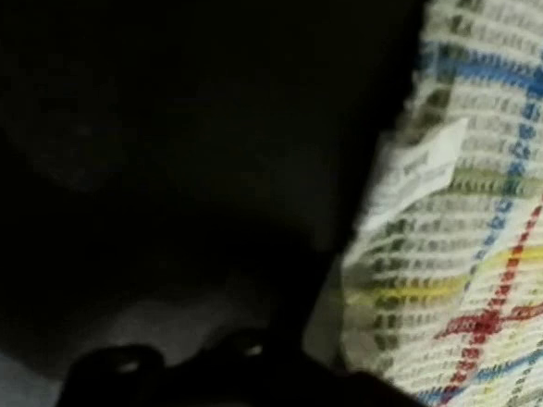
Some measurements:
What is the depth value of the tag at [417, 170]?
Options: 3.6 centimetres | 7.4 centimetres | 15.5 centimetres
15.5 centimetres
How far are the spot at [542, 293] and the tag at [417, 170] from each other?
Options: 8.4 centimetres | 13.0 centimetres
13.0 centimetres
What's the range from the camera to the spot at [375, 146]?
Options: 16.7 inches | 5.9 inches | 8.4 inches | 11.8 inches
5.9 inches
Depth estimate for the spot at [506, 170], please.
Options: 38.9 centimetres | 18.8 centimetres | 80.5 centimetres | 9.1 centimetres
18.8 centimetres
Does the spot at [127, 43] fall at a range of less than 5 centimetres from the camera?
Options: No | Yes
No
